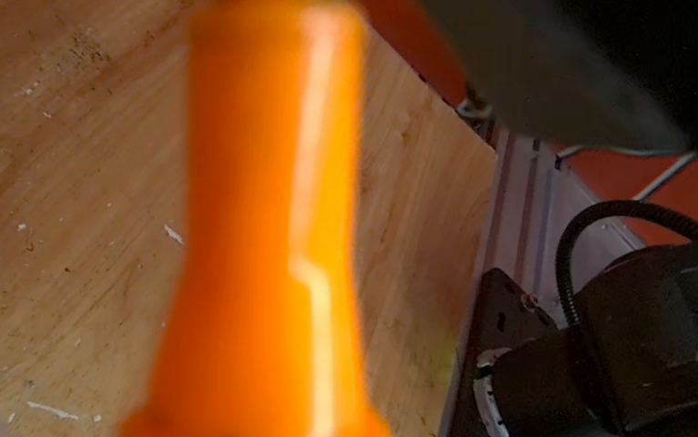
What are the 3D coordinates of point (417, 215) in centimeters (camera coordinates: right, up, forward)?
(4.3, 0.0, 44.4)

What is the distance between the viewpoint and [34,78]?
282 millimetres

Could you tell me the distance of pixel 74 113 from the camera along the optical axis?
0.949 feet

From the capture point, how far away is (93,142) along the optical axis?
28.8 cm

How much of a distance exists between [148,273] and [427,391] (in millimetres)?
180

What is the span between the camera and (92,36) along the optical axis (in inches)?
12.65

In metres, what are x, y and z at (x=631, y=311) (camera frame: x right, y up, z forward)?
(0.125, -0.042, 0.314)

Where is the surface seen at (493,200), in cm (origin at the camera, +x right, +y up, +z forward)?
(10.8, 1.1, 52.7)

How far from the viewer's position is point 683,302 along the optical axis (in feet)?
1.002

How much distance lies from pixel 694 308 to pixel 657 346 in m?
0.021

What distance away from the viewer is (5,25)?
286 mm

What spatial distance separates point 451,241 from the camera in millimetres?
457

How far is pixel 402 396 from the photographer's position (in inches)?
13.75

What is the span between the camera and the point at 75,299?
9.54 inches

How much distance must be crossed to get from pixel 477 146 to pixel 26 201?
0.389m
